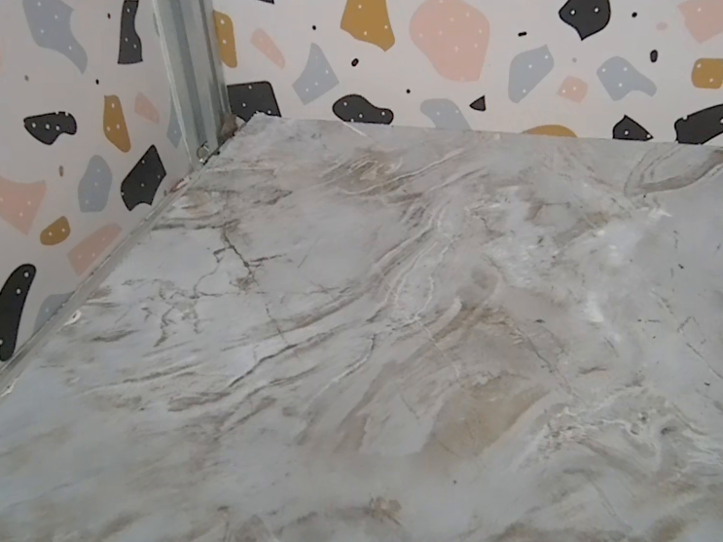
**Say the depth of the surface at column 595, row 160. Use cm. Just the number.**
44.5

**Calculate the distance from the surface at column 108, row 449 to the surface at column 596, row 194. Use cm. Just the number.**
30.7

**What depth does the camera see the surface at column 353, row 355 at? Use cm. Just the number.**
30.5

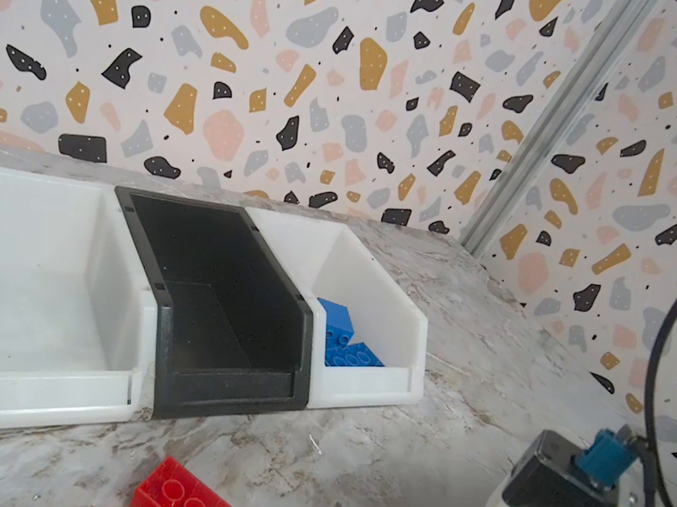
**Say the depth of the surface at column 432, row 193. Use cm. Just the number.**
90.9

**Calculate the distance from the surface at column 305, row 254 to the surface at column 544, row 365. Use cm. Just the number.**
36.1

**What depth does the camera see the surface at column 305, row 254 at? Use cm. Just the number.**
52.5

